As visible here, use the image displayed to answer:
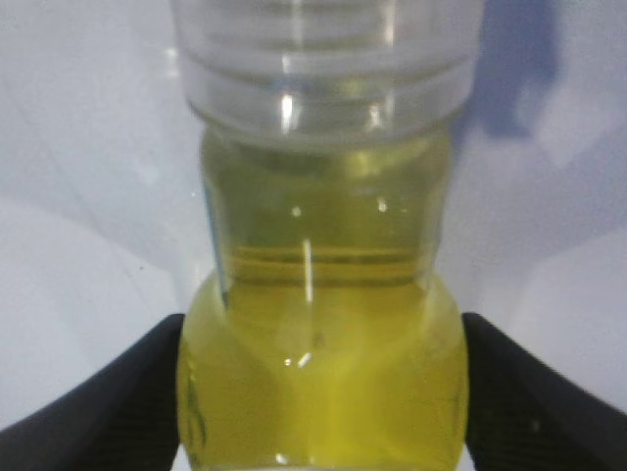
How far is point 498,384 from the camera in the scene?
9.3 cm

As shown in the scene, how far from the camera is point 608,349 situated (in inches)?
6.39

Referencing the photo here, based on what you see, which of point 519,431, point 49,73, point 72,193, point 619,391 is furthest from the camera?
point 619,391

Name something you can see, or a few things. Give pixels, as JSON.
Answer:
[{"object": "bottle", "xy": [319, 373]}]

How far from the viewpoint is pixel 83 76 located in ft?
0.35

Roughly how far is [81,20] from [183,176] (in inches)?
1.60

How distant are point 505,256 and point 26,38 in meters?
0.13

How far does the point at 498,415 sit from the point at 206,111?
0.291 ft

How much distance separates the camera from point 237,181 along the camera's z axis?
12.4cm

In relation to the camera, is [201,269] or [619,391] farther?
[619,391]

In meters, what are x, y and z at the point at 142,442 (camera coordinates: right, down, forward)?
(-0.032, 0.041, 0.090)

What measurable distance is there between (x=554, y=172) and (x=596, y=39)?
32 millimetres

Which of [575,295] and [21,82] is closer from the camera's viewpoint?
[21,82]

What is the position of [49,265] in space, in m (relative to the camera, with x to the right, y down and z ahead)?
(-0.080, 0.014, 0.147)

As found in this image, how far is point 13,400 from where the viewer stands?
19.8 centimetres

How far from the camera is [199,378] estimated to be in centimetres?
10.5

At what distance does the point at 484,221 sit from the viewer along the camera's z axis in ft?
0.42

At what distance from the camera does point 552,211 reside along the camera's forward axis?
125 mm
